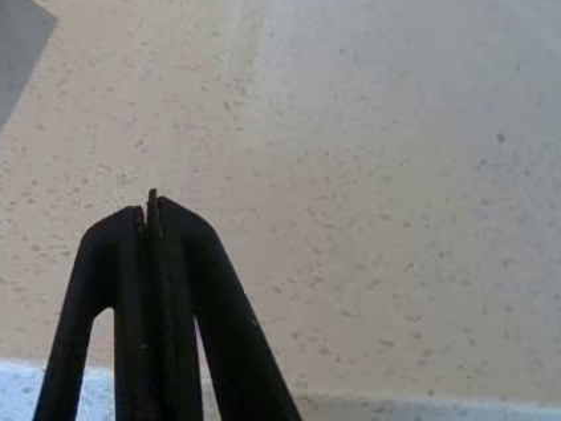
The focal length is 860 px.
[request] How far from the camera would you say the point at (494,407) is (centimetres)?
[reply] Roughly 32 cm from the viewpoint.
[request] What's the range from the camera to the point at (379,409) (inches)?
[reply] The camera is 12 in from the point at (379,409).
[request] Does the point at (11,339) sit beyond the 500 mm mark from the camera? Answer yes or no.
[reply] No
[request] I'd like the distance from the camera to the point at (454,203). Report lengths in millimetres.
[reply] That's 390 mm.
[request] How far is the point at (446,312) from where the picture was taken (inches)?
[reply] Somewhere near 13 in.
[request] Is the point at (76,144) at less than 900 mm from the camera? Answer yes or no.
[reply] Yes
